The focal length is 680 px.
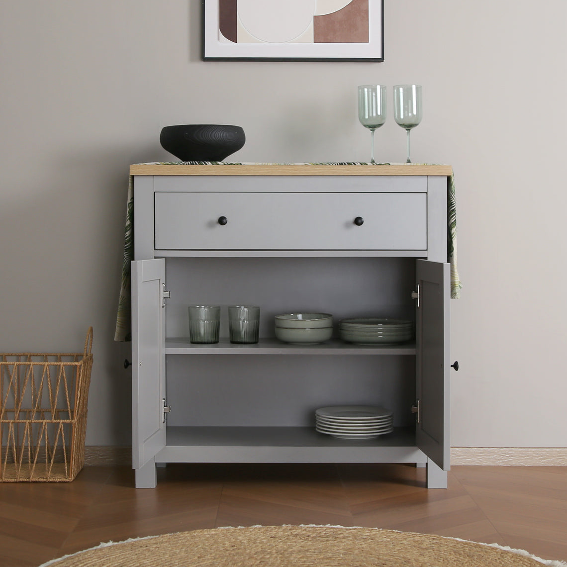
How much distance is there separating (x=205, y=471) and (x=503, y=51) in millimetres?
1833

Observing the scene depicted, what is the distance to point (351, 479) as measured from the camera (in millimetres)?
2273

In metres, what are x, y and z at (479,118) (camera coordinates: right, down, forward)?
(0.71, -0.60, 2.45)

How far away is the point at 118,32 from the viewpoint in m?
2.43

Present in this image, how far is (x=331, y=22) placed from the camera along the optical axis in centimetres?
243

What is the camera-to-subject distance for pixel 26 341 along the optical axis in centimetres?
247

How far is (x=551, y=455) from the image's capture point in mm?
2467

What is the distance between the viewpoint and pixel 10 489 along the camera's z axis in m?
2.16

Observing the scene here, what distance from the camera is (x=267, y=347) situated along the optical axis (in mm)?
2188

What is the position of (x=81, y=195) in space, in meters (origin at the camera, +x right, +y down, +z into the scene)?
(-0.73, -0.32, 2.46)

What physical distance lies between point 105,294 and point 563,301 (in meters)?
1.67

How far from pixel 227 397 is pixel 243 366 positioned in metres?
0.13

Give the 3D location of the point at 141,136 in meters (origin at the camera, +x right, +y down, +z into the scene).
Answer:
(-0.52, -0.54, 2.46)

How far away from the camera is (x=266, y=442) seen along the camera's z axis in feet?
7.29

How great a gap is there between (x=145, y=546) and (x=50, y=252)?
1230 mm

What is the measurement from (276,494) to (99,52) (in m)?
1.65

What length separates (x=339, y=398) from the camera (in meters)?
2.48

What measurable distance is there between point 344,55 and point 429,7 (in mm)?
352
